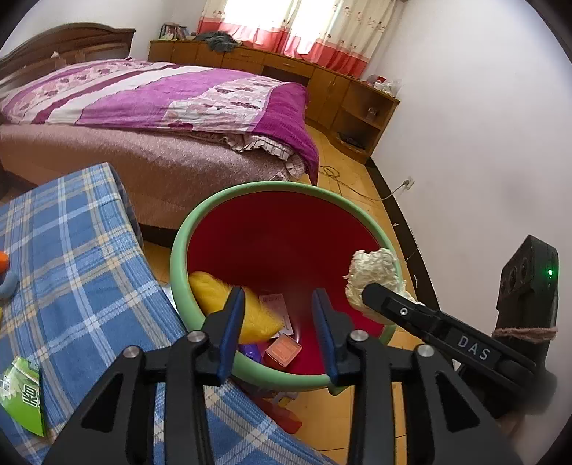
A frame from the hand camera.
1. does point [232, 160] sit further than 10 inches away from the lens
Yes or no?
yes
2. camera distance: point [426, 207] less than point [217, 367]? Yes or no?
no
3. Range to point [189, 324] in inches?
5.6 inches
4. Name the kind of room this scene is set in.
A bedroom
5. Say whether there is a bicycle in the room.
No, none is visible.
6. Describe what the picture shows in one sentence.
A black robotic gripper is near a pale crumpled wad above a round container, green outside and red inside, holding a few items, with a blue checked cloth on the left and a bed in the background.
7. Find the distance between the bed at [156, 103] and the camera. (in inches)
21.7 inches
